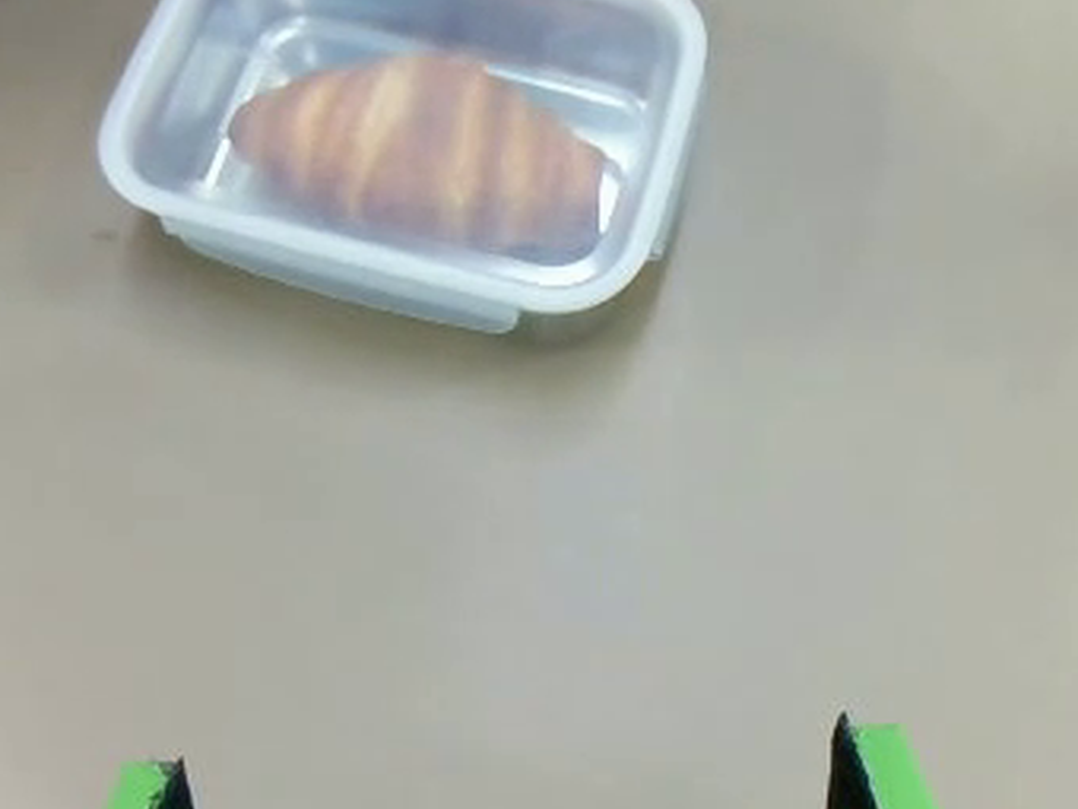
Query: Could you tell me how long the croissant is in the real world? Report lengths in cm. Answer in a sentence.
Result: In the real world, the longest dimension of the croissant is about 13.8 centimeters.
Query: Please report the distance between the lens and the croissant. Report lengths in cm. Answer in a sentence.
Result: The distance between the camera and the croissant comes out to 39.1 centimeters.
